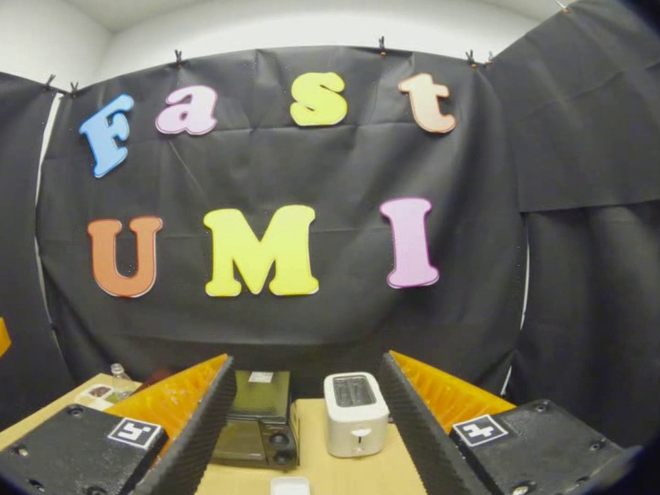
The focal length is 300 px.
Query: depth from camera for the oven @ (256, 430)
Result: 16 inches
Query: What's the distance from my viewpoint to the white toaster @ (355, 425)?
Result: 18 inches
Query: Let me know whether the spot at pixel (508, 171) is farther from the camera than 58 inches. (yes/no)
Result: no
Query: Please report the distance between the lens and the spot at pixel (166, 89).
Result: 33 inches
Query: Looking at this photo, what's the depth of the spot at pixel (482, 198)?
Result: 35 inches
